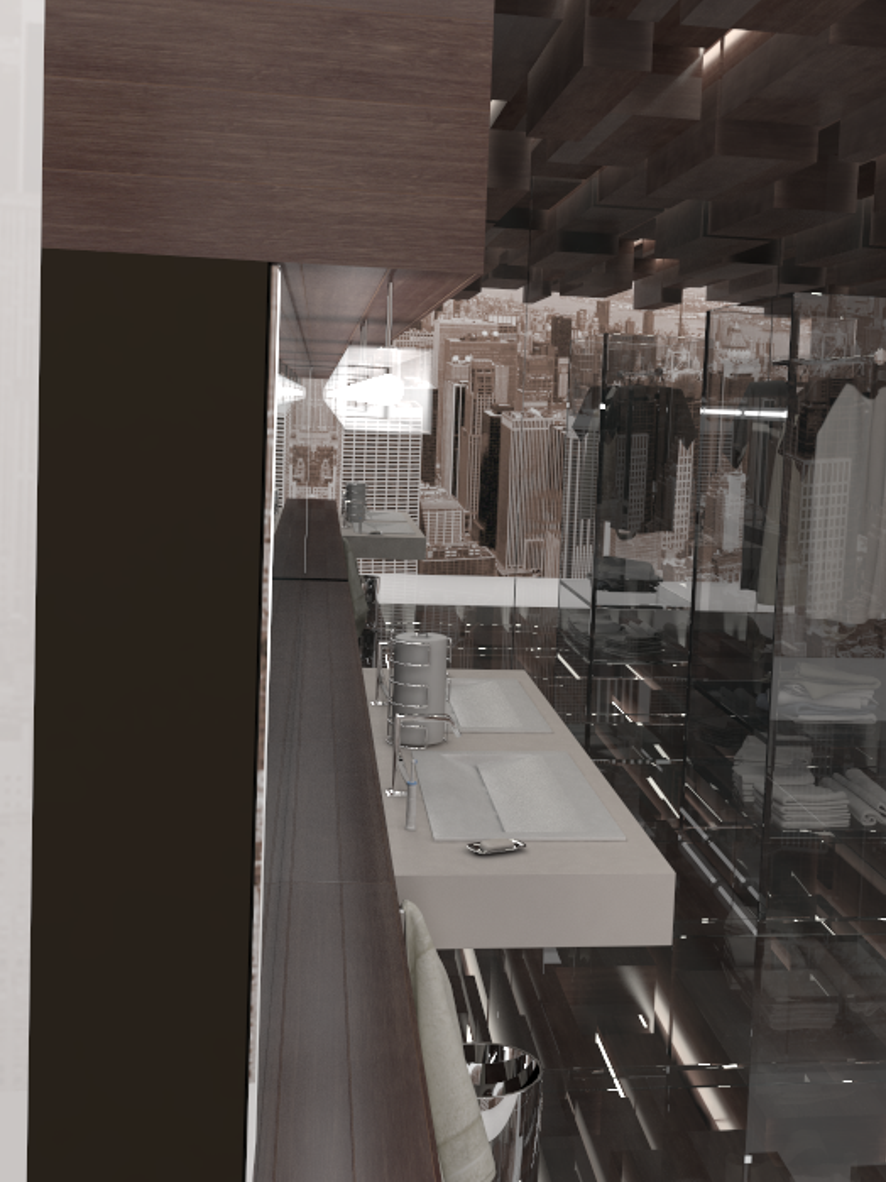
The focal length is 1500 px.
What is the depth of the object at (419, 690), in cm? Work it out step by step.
Opposite edges: (418, 633), (419, 748)
Real span ~ 27.0 cm
Span in pixels = sqrt((419 - 418)**2 + (748 - 633)**2) = 115 px
Depth = focal length * real span / span in pixels = 1500 * 27.0 / 115 = 352.2 cm
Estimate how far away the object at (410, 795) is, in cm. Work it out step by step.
Opposite edges: (413, 751), (412, 831)
Real span ~ 14.7 cm
Span in pixels = sqrt((413 - 412)**2 + (831 - 751)**2) = 80 px
Depth = focal length * real span / span in pixels = 1500 * 14.7 / 80 = 275.6 cm
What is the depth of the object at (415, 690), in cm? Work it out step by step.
Opposite edges: (417, 632), (417, 748)
Real span ~ 26.9 cm
Span in pixels = 748 - 632 = 116 px
Depth = focal length * real span / span in pixels = 1500 * 26.9 / 116 = 347.8 cm
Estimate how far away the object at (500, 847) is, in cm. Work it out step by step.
Opposite edges: (466, 848), (526, 846)
Real span ~ 10.7 cm
Span in pixels = sqrt((526 - 466)**2 + (848 - 846)**2) = 60 px
Depth = focal length * real span / span in pixels = 1500 * 10.7 / 60 = 267.5 cm
